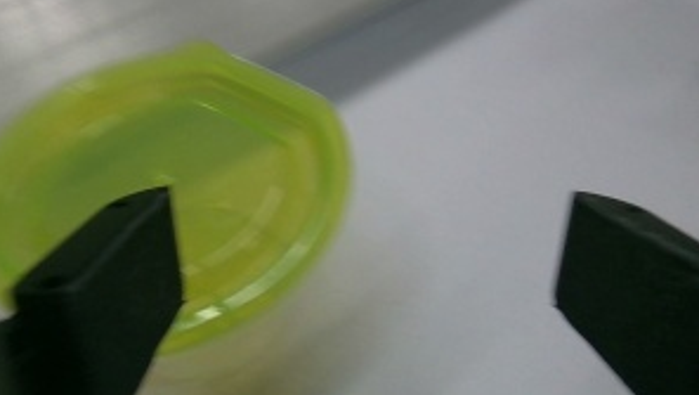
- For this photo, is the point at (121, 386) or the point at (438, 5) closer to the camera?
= point at (121, 386)
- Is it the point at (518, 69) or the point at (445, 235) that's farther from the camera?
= point at (518, 69)
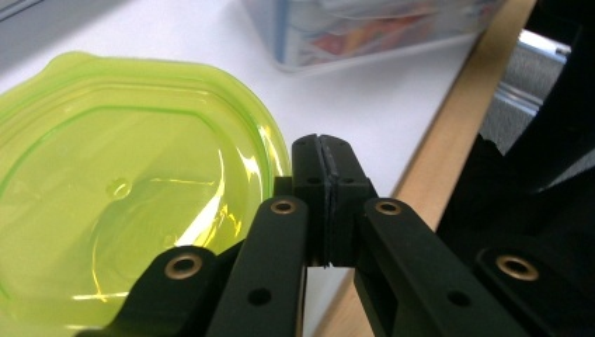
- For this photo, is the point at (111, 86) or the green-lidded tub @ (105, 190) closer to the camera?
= green-lidded tub @ (105, 190)
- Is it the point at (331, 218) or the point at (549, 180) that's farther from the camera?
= point at (549, 180)
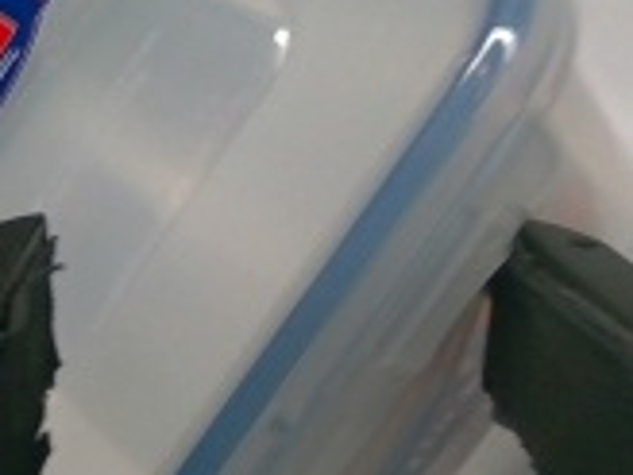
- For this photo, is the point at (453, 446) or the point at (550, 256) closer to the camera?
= point at (550, 256)
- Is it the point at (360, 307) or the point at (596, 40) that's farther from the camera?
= point at (596, 40)
